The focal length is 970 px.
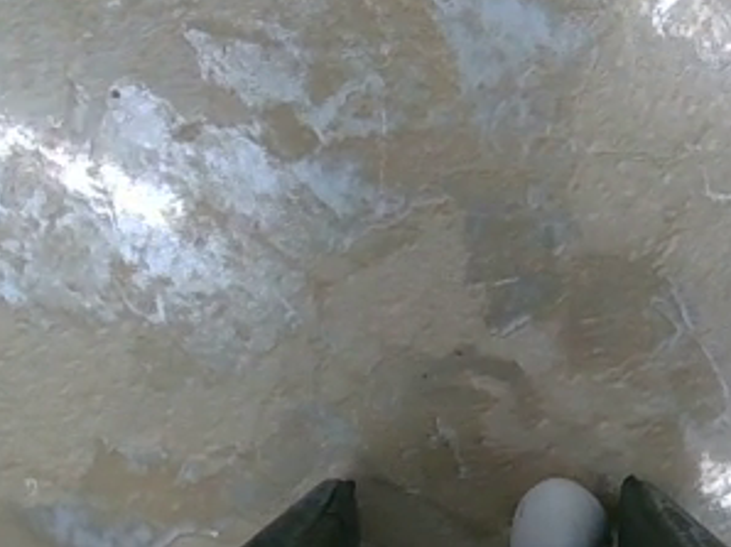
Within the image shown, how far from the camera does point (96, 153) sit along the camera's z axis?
144 millimetres

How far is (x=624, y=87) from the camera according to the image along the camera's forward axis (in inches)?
5.16

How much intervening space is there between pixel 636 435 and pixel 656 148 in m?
0.043

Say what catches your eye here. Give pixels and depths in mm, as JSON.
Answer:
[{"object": "earbuds", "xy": [558, 543], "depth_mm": 140}]

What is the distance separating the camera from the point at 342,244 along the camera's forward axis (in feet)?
0.465

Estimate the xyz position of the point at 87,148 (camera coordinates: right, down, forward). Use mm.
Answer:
(-39, -17, 144)

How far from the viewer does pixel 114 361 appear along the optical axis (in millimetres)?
151

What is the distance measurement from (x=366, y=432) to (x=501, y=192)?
0.042 meters

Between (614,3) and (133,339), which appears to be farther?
(133,339)

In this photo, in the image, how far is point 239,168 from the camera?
0.464 feet

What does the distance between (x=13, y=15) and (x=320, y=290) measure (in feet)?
0.180

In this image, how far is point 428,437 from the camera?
5.76 inches

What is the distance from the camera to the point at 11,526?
0.160m

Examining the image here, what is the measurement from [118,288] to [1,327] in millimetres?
20

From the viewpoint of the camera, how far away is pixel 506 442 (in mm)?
144

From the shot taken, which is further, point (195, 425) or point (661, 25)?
point (195, 425)

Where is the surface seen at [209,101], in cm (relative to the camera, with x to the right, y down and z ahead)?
(-2.1, -2.3, 14.0)
